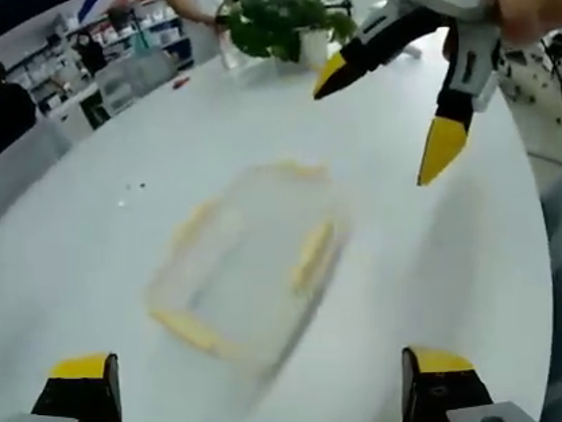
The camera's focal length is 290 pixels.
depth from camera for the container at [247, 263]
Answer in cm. 28.4cm
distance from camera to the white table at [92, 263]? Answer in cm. 32.8cm
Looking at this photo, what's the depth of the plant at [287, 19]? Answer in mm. 597mm
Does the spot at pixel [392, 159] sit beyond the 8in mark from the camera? yes
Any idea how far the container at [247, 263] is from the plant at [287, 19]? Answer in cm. 61.6cm
